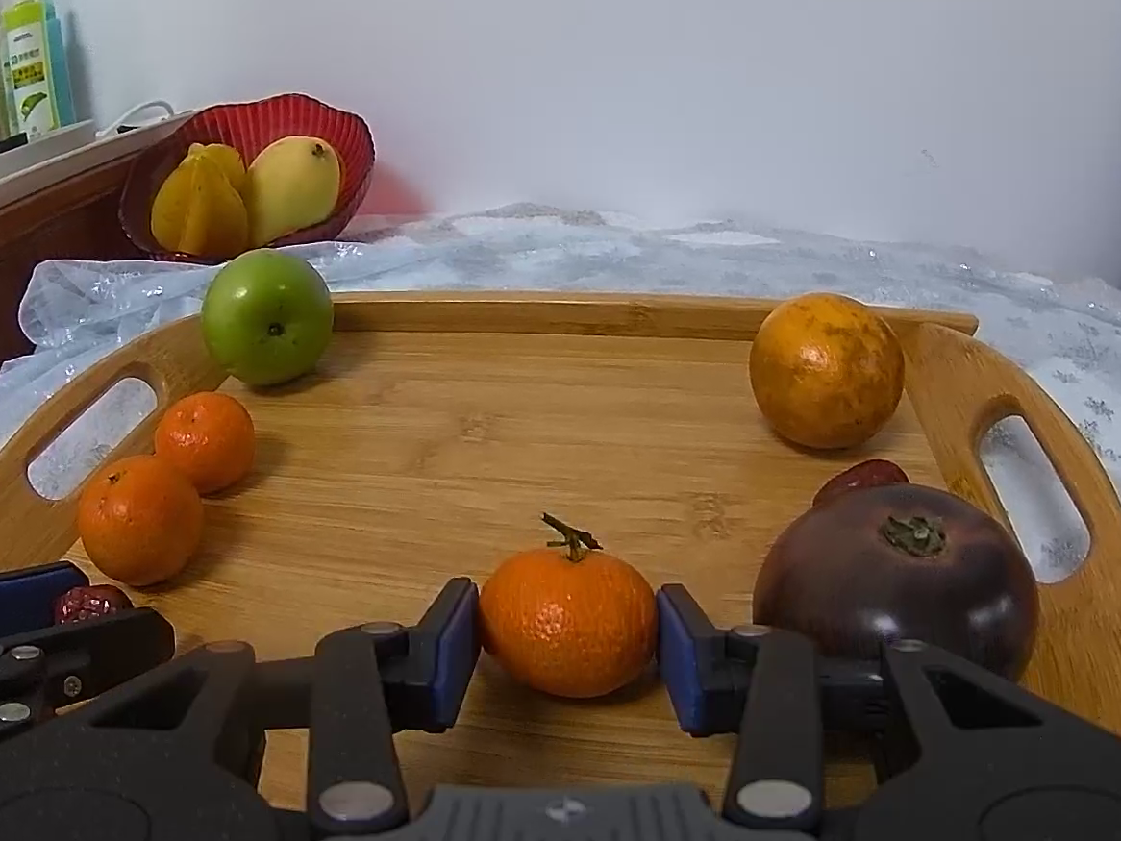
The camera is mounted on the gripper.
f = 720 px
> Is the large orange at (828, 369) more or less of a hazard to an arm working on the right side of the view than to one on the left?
More.
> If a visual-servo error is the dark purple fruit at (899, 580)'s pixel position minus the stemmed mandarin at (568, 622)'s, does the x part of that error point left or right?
Right.
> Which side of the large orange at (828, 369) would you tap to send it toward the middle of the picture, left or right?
Right.
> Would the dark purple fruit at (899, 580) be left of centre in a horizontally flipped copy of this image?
Yes.
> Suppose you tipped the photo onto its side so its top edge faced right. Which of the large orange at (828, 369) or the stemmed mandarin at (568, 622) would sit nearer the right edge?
The large orange.
